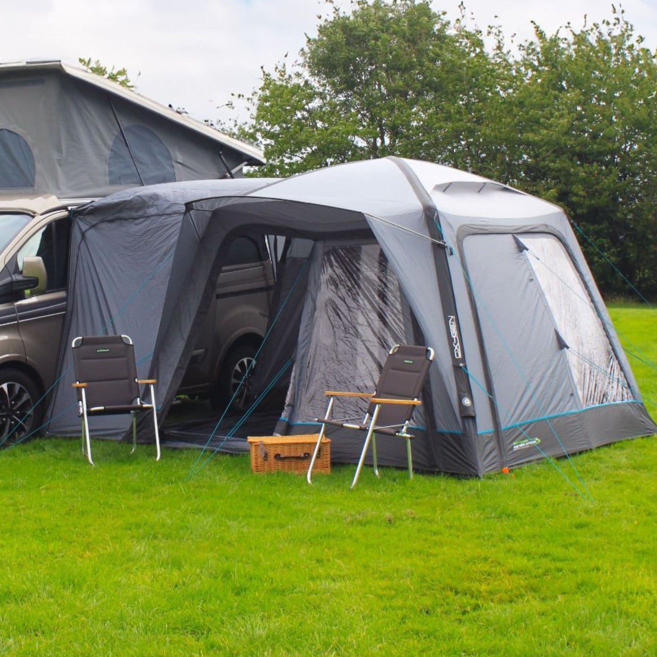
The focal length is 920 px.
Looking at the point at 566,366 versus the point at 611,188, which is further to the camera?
the point at 611,188

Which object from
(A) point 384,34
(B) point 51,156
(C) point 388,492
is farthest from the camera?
(A) point 384,34

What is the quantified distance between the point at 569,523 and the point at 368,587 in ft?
5.19

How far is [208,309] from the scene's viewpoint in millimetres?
8344

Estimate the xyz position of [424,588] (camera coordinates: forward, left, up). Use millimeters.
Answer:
(4497, -469, -1269)

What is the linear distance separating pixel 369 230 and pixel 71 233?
288cm

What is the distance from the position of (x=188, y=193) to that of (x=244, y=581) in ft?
14.8

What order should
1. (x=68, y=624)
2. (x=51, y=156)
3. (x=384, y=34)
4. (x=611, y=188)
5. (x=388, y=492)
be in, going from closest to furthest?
(x=68, y=624) < (x=388, y=492) < (x=51, y=156) < (x=611, y=188) < (x=384, y=34)

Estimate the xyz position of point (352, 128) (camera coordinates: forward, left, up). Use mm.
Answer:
(32651, -852, 7092)

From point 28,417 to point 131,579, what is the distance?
3934 mm

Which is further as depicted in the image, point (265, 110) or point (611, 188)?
point (265, 110)

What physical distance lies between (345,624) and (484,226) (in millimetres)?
4117

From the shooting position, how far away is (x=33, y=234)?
27.1 feet

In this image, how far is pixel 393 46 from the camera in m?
35.0

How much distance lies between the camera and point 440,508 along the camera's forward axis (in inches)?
230

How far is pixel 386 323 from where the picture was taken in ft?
24.9

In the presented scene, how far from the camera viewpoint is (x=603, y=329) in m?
8.16

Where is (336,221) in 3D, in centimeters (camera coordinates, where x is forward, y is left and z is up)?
(797, -7, 92)

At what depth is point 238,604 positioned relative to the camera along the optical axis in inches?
168

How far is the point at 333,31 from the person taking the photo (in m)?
36.2

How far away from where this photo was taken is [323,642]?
12.7 feet

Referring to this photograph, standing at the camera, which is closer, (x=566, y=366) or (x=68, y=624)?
(x=68, y=624)

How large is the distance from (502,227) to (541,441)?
1.77 meters
